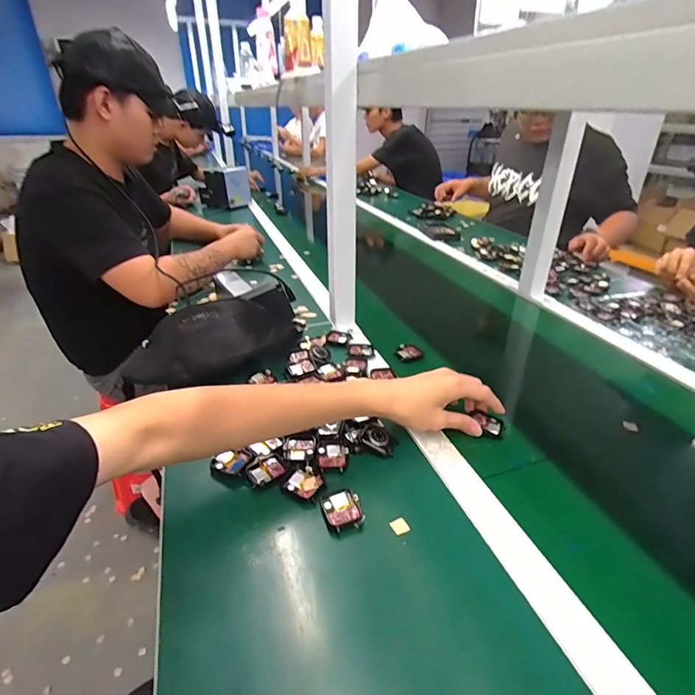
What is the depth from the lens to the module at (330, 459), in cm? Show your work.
Opposite edges: (316, 457), (349, 457)
Physical span across the view ≈ 3.9 cm
Span in pixels = 349 - 316 = 33 px
Focal length ≈ 420 px
Depth = focal length * physical span / span in pixels = 420 * 3.9 / 33 = 49.6 cm
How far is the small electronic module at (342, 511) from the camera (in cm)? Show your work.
Opposite edges: (344, 489), (356, 528)
Physical span across the view ≈ 4.2 cm
Span in pixels = sqrt((356 - 344)^2 + (528 - 489)^2) = 41 px
Depth = focal length * physical span / span in pixels = 420 * 4.2 / 41 = 43.0 cm
